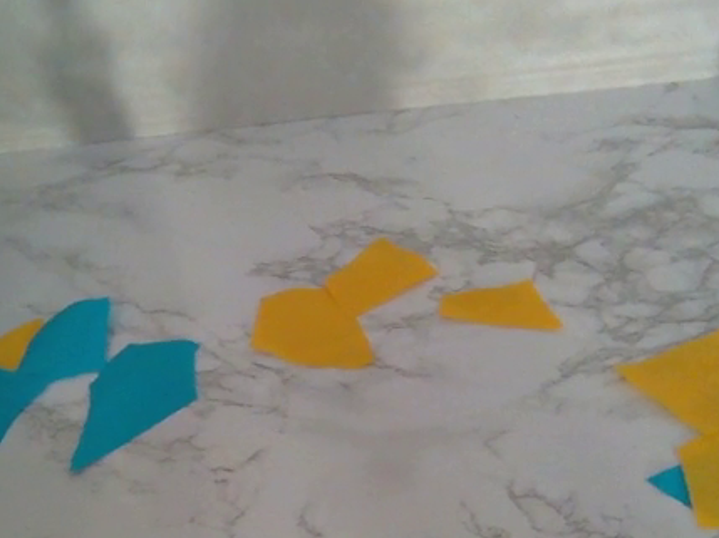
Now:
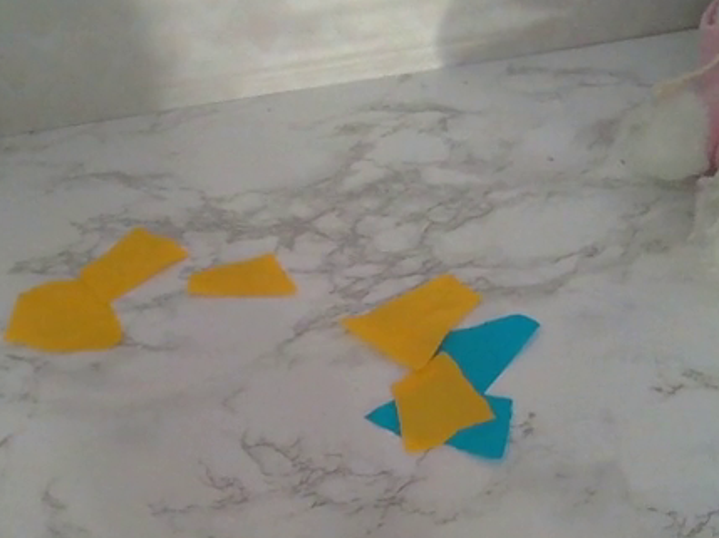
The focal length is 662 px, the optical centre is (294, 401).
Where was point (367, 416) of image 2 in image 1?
[650, 480]
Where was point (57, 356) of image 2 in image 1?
[305, 369]
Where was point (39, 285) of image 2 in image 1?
[281, 291]
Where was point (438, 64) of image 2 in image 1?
[713, 73]
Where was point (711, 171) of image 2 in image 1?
out of view
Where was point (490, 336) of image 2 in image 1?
out of view
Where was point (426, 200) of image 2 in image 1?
[705, 234]
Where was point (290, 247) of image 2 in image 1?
[550, 275]
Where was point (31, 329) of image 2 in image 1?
[275, 337]
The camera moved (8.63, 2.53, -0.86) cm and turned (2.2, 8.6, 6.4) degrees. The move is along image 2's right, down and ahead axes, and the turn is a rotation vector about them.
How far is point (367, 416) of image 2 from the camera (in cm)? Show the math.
Match in image 1: (650, 480)
Lens distortion: small
Without the rotation = (650, 480) rotated by (-2.2, -8.6, -6.4) degrees = (539, 467)
Parallax in x = 539 - 367 = 172 px
Pixels from centre = 539 - 294 = 245 px
Depth = (focal length * move right - pixels from centre * move ahead) / parallax = (662 * 8.63 - 245 * (-0.86)) / 172 = (5713.06 - (-210.7)) / 172 = 5923.76 / 172 = 34.4 cm
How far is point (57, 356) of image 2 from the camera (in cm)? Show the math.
Match in image 1: (305, 369)
Lens distortion: small
Without the rotation = (305, 369) rotated by (-2.2, -8.6, -6.4) degrees = (203, 399)
Parallax in x = 203 - 57 = 146 px
Pixels from centre = 203 - 294 = -91 px
Depth = (focal length * move right - pixels from centre * move ahead) / parallax = (662 * 8.63 - (-91) * (-0.86)) / 146 = (5713.06 - 78.26) / 146 = 5634.8 / 146 = 38.6 cm
